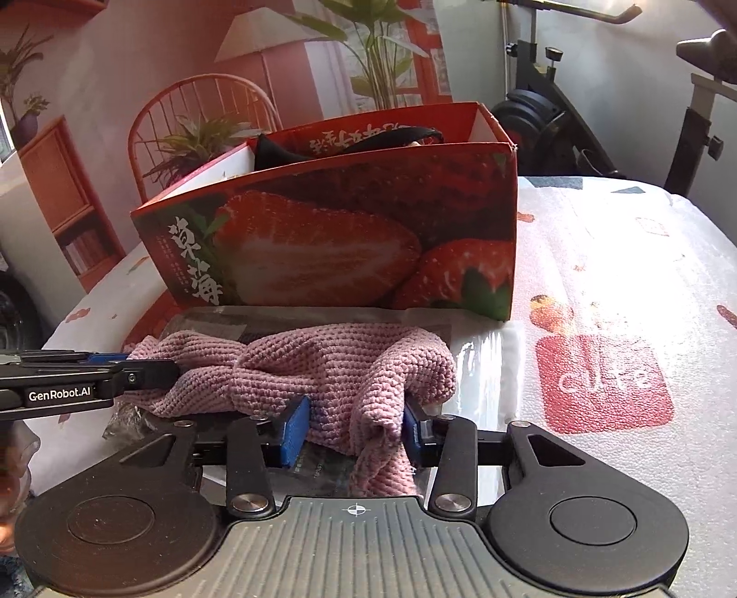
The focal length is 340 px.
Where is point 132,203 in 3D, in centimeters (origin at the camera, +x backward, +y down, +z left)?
(-76.6, -32.6, 60.4)

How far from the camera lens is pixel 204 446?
0.081 meters

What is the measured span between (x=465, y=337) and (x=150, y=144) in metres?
0.897

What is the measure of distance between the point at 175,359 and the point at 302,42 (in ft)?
2.805

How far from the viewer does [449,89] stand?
812 mm

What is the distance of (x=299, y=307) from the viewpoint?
0.273 m

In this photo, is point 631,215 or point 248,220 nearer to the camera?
point 248,220

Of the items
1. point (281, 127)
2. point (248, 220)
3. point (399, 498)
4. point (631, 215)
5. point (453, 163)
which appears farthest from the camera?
point (281, 127)

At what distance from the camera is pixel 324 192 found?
20.0cm

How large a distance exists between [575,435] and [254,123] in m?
0.912

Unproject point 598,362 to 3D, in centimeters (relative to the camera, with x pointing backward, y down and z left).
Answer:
(-18.4, 2.7, -16.4)

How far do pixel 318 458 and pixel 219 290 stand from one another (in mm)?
182

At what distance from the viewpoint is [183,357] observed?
8.10 inches

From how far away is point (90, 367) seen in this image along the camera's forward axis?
0.138 metres

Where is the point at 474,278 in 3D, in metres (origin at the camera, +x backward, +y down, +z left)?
(-0.212, -0.028, -0.079)

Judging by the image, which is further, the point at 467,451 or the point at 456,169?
the point at 456,169

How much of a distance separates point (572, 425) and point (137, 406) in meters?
0.279

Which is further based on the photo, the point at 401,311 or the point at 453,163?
the point at 401,311

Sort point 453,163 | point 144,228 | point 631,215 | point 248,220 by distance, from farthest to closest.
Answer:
point 631,215, point 144,228, point 248,220, point 453,163

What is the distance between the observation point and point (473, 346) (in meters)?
0.216

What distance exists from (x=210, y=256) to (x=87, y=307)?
0.378 meters

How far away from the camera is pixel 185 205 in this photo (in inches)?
9.20

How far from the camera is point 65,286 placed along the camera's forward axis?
1.060 metres
